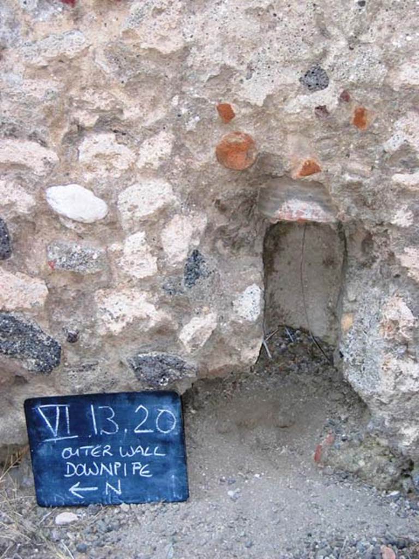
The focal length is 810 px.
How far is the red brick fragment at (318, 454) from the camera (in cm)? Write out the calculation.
Edge pixels: (320, 444), (316, 463)
Actual size ≈ 4.5 cm
Size in pixels = √((320 − 316)² + (463 − 444)²) = 19 px
Distance from the camera = focal length × actual size / size in pixels = 810 × 4.5 / 19 = 191.8 cm
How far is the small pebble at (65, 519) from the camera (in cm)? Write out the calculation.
Edge pixels: (54, 522), (77, 515)
Actual size ≈ 5.4 cm
Size in pixels = √((77 − 54)² + (522 − 515)²) = 24 px
Distance from the camera = focal length × actual size / size in pixels = 810 × 5.4 / 24 = 182.2 cm
